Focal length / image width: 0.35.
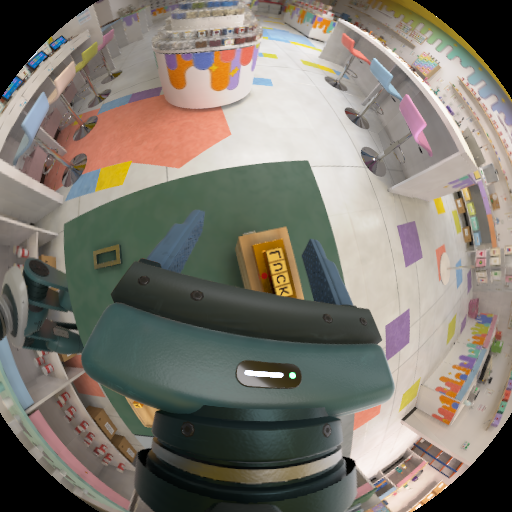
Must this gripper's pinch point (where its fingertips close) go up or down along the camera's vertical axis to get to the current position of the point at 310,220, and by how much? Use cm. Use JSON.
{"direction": "up", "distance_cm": 5.1}

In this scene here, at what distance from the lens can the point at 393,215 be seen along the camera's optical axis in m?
1.451

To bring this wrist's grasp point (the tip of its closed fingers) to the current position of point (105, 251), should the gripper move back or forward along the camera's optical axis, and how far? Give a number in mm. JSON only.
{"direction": "forward", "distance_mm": 111}

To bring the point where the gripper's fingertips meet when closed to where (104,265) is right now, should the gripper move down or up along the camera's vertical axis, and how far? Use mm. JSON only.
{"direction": "down", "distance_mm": 36}

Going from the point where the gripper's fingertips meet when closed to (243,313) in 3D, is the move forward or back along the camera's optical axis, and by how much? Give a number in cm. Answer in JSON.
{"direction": "back", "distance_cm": 9.3}

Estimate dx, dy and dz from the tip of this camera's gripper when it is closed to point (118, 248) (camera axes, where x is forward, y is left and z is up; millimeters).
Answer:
(117, 256, -4)

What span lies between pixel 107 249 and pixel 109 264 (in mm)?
29

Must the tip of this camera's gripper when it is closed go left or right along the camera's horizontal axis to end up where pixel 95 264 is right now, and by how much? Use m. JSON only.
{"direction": "left", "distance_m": 0.315}

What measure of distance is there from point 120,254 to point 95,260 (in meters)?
0.066

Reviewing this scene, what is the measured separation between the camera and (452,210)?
184.8 cm

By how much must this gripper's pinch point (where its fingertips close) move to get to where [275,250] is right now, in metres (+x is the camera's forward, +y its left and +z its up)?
(0.036, -0.020, -0.013)

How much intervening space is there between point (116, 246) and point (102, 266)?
0.169ft

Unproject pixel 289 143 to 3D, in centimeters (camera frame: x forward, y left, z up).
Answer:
(132.2, -28.6, 96.1)

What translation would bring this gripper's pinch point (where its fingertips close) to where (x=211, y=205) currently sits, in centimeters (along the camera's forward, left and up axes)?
(16.0, 8.1, 7.3)

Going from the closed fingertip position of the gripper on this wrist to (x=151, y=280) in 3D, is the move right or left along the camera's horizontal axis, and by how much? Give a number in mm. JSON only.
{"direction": "left", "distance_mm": 38}

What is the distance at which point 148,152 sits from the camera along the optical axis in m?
1.127

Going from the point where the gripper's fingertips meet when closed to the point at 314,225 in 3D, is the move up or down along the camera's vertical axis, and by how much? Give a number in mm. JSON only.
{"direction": "up", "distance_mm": 42}

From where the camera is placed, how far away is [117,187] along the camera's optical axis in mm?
1065

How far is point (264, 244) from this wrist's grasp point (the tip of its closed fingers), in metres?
0.050

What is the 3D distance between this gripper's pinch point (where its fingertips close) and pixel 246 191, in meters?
0.201
